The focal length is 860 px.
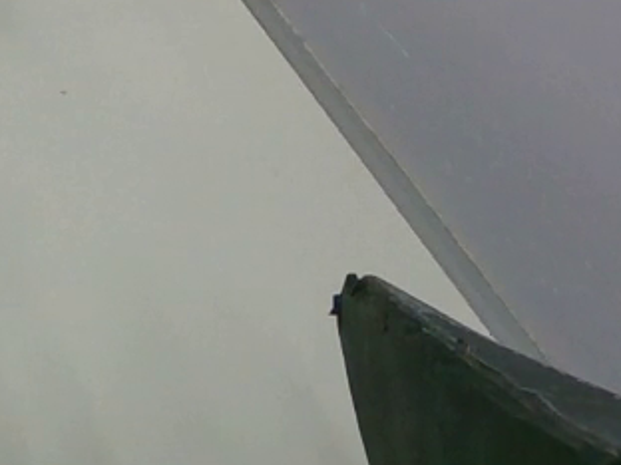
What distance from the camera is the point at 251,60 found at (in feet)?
1.385

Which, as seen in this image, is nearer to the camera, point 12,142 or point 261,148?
point 12,142

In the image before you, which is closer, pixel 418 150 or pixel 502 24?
pixel 502 24

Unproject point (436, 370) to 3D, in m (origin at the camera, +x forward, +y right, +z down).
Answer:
(0.115, 0.015, 0.017)

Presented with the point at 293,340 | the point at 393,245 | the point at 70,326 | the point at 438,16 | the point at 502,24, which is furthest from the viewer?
the point at 438,16

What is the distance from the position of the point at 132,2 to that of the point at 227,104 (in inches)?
3.22

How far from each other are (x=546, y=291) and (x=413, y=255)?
6.7 centimetres

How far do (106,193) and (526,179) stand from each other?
0.608ft

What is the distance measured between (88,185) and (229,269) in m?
0.064

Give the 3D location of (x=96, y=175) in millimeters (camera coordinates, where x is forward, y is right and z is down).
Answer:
(333, -84, -22)

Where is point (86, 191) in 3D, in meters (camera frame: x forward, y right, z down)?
(0.326, -0.086, -0.016)

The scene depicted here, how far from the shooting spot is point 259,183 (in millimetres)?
364

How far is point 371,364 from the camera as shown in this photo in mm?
139

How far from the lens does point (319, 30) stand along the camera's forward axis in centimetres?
49.0

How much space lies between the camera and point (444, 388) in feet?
0.367

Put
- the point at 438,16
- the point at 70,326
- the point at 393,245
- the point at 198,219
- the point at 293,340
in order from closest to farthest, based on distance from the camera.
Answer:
the point at 70,326, the point at 293,340, the point at 198,219, the point at 393,245, the point at 438,16

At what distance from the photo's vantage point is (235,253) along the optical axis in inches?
13.14

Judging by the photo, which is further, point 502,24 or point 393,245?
point 502,24

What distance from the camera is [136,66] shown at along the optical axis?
1.273ft

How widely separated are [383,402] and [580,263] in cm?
27.4

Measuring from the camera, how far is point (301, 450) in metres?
0.287

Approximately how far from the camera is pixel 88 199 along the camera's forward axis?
32.3 cm
